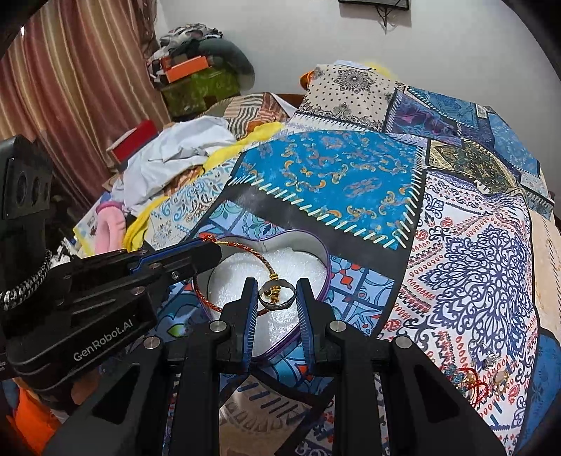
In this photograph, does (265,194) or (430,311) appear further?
(265,194)

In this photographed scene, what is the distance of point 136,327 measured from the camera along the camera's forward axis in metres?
0.072

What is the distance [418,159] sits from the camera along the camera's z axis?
0.270m

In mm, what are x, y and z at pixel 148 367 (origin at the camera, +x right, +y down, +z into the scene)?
(-40, 43, 50)

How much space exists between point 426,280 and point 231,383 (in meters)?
0.166

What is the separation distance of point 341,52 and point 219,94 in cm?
88.0

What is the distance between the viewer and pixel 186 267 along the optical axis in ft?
0.383

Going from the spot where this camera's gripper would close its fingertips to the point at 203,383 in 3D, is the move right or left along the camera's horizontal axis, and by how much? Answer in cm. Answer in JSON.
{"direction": "left", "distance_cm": 2.1}

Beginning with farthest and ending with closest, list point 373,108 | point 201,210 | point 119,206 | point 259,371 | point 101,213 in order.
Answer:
point 119,206, point 101,213, point 373,108, point 201,210, point 259,371

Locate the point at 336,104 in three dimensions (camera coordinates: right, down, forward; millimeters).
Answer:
(151, -306, 439)

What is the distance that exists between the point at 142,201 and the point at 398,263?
0.638m

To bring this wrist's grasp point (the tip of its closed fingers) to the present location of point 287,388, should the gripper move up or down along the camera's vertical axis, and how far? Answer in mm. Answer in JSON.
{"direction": "down", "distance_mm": 65}

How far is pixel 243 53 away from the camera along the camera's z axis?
111.4 cm

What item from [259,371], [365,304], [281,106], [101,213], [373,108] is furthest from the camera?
[281,106]

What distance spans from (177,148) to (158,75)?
1.105 metres

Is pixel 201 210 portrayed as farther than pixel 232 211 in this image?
Yes

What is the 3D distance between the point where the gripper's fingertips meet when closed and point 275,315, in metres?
0.017

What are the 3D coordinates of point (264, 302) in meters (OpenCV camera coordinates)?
(-0.006, 0.043, 0.129)

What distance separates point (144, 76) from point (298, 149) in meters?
1.687

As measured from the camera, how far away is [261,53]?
3.782 ft

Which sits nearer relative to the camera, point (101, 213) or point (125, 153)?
point (101, 213)

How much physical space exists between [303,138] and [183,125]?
0.689 m

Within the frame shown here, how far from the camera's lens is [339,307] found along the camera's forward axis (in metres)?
0.152

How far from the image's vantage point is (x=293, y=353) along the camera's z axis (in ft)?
0.441

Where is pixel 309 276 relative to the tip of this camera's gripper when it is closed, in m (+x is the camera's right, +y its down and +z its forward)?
(0.024, -0.005, 0.021)

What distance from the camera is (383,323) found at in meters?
0.131

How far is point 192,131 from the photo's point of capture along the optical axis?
74.1 cm
